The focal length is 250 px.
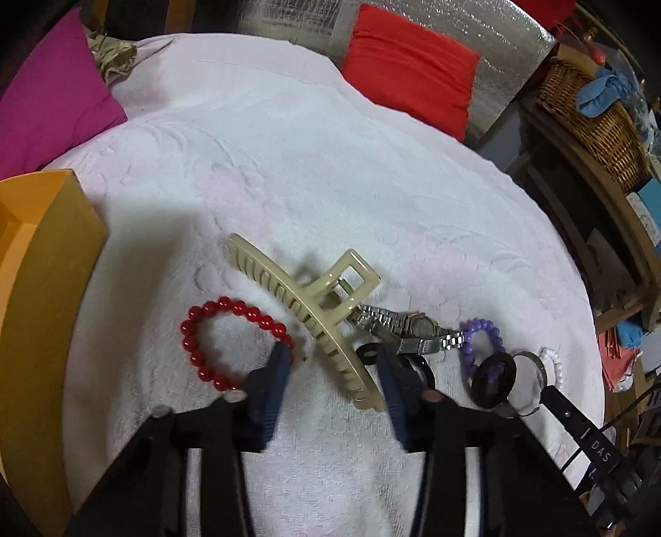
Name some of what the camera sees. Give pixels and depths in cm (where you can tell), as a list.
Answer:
- towel [330,174]: 23.1 cm
- watch [405,326]: 17.2 cm
- bead bracelet [215,343]
- box [45,264]

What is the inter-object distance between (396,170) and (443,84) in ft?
1.78

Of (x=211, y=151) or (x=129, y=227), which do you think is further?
(x=211, y=151)

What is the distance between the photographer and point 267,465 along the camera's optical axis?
109 millimetres

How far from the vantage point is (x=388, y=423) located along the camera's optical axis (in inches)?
5.48

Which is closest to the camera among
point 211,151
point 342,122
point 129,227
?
point 129,227

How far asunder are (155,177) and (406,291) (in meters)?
0.23

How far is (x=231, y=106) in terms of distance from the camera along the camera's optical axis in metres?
0.28

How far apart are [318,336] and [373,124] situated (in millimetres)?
333

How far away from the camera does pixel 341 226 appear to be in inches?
7.78

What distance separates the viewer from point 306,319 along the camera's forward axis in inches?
5.55

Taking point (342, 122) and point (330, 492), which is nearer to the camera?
point (330, 492)

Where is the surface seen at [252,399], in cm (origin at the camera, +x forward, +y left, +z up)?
(8.0, 2.7, -4.1)

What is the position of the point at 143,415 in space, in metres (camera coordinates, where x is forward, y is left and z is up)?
(0.096, 0.101, -0.071)

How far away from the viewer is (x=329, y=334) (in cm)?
13.2

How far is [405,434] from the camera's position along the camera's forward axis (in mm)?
71

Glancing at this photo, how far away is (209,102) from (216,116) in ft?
0.25

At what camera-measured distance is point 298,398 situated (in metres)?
0.13
